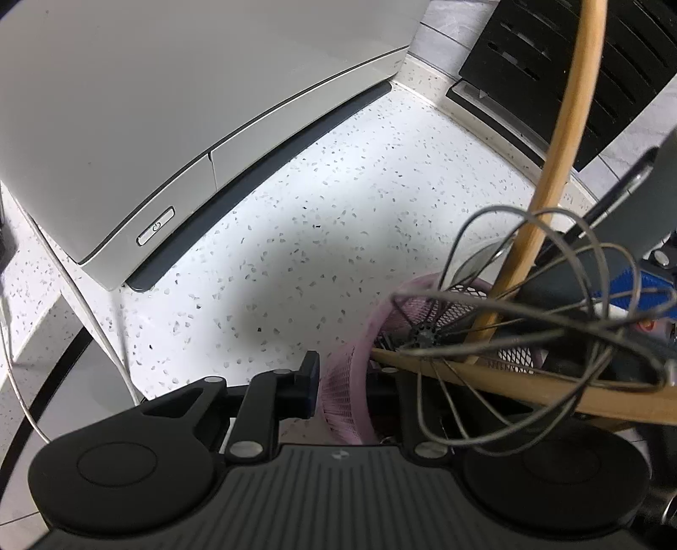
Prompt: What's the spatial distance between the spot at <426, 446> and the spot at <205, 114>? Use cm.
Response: 16.7 centimetres

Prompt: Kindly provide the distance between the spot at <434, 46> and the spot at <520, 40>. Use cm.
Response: 12.5 centimetres

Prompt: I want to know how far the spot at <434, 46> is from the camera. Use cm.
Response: 28.3 centimetres

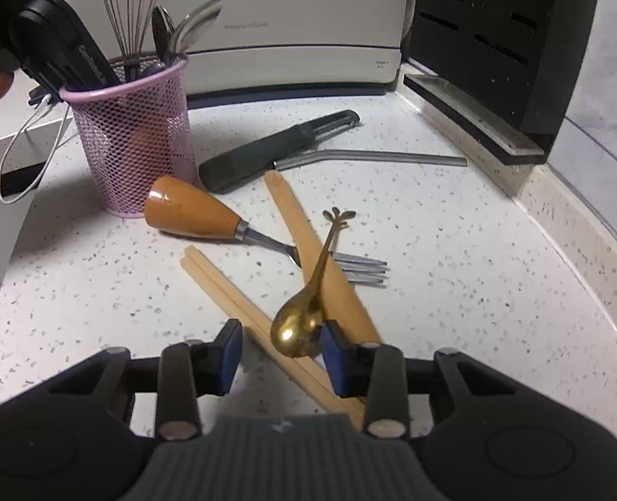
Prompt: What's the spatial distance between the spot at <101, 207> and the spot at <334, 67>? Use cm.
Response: 29.2 centimetres

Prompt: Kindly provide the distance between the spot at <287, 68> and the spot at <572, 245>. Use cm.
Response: 33.2 centimetres

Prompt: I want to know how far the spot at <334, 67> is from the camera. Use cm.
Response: 36.9 centimetres

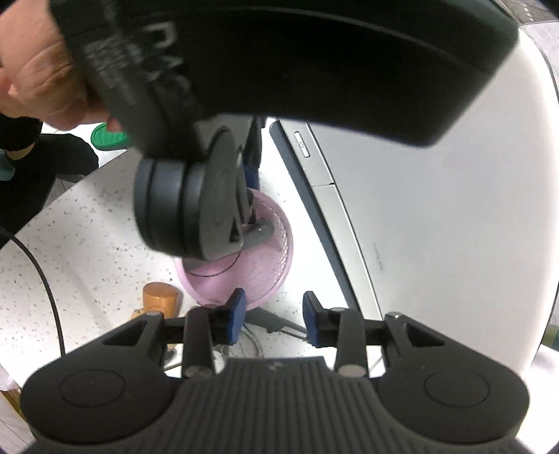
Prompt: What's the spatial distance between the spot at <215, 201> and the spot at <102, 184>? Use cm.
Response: 20.8 centimetres

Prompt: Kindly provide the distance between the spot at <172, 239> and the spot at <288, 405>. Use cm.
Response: 5.1 centimetres

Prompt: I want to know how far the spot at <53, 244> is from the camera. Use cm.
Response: 19.1 centimetres

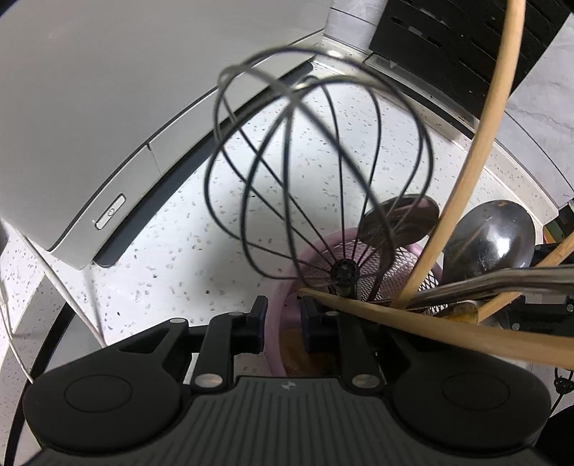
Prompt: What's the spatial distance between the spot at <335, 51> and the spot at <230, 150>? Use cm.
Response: 21.5 centimetres

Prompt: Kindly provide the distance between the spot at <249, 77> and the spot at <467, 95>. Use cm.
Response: 23.2 centimetres

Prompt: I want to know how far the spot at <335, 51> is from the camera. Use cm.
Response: 29.5 centimetres

